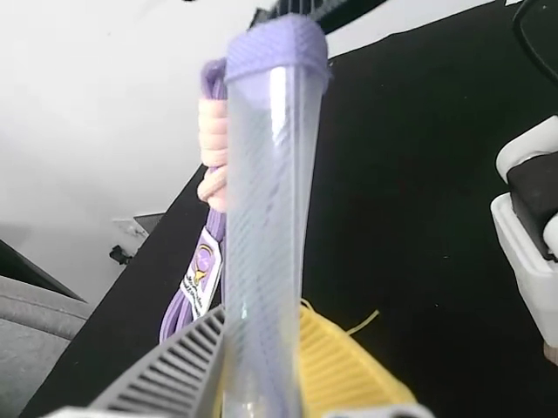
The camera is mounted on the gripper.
Comparing the surface at (115,66) with the surface at (270,269), the nearer to the camera is the surface at (270,269).
The z-distance from the camera to the surface at (197,20) is 36.5 inches.
Between the surface at (270,269) and the pouch at (266,219), the distance is 0.6 inches.
The camera sees the pouch at (266,219) at a depth of 4.8 inches.
